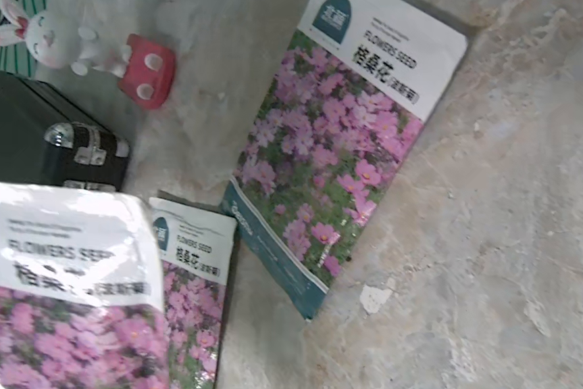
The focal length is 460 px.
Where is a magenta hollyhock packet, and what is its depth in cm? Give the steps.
Location: (369, 60)
Edges: (262, 260), (400, 0)
Size in pixels = sqrt((400 - 262)**2 + (260 - 0)**2) = 294 px
True size ~ 16.7 cm
Depth = focal length * true size / size in pixels = 460 * 16.7 / 294 = 26.1 cm
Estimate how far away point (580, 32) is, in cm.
19.6
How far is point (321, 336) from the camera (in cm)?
25.9
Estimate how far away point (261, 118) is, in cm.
30.7
